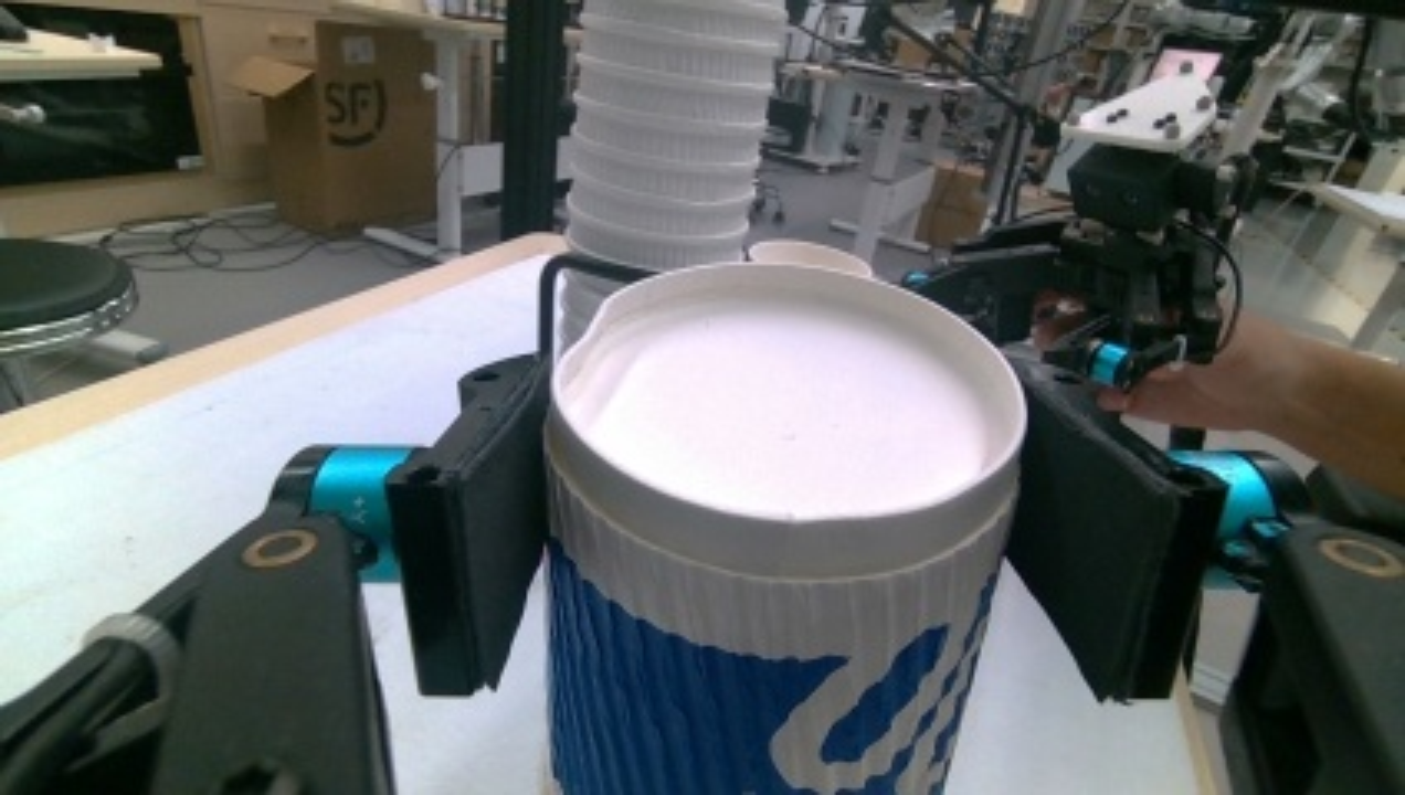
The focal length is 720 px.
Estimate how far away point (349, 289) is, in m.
2.004
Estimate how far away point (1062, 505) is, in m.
0.086
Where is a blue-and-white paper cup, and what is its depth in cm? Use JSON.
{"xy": [786, 422], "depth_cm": 9.2}
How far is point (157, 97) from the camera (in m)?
2.149
